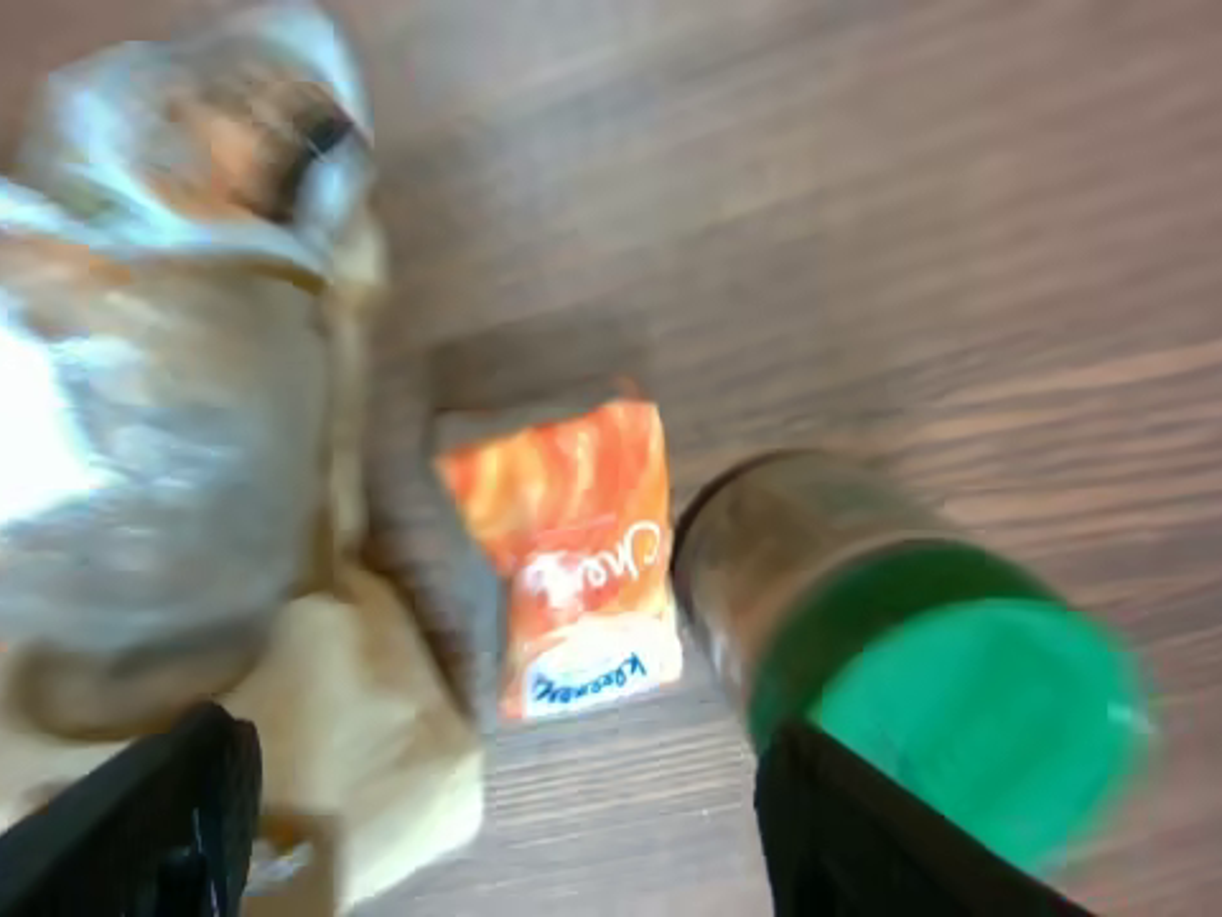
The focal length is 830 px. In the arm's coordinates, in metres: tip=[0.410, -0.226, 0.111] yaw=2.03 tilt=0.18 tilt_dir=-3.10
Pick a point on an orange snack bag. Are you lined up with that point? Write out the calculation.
Orange snack bag: at (556, 485)
Going straight down, the gripper lands at: (465, 495)
Error right in the picture ≈ 0.019 m
Error up in the picture ≈ 0.003 m
Picture right, in the arm's axes = (cos(yaw), sin(yaw)) = (cos(2.03), sin(2.03)) = (-0.443, 0.896)
Picture up, in the arm's axes = (-sin(yaw), cos(yaw)) = (-0.896, -0.443)
Move = error right × picture right + error up × picture up = 0.019 × (-0.443, 0.896) + 0.003 × (-0.896, -0.443) = (-0.011, 0.016) m
New position = tip + move = (0.410, -0.226) + (-0.011, 0.016) = (0.399, -0.210) m
Length of the move = √((-0.011)² + 0.016²) = 0.019 m
Lined up (within 0.02 m)? 0.019 < 0.02, so yes
